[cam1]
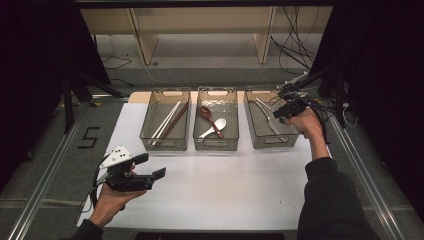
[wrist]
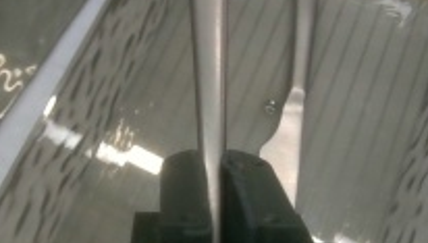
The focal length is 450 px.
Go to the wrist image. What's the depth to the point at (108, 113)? 227 millimetres.
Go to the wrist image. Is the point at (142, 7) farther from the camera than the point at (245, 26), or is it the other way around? The point at (245, 26).
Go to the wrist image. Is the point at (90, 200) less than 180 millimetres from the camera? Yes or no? No.
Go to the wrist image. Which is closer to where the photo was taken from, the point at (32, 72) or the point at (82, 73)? The point at (82, 73).
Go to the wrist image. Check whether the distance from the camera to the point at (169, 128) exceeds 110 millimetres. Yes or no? Yes.
